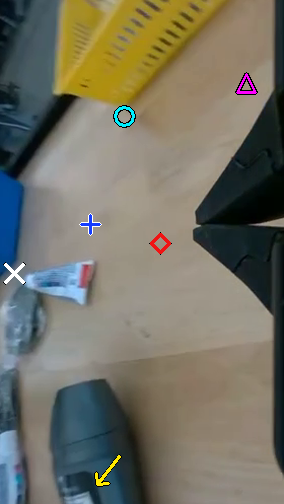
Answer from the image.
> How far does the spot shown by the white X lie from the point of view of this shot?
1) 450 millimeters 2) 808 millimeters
1)
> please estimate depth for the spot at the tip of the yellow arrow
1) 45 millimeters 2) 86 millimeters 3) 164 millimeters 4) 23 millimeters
3)
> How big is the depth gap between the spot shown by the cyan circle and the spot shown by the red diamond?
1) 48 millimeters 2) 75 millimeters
2)
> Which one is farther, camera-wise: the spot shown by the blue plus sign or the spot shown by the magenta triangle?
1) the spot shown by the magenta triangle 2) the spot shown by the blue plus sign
2)
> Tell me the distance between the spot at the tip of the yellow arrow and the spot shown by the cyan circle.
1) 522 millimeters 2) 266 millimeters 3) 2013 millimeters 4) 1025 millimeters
2)
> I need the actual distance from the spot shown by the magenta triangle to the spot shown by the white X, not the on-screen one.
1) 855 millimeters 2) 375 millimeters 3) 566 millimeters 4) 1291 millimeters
2)
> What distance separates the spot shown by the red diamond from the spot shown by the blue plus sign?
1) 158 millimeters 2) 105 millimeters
2)
